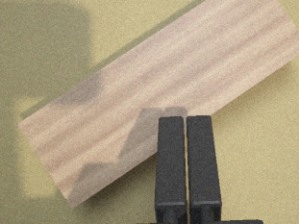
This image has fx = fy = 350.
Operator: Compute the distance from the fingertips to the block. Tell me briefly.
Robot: Close to 2.7 centimeters.
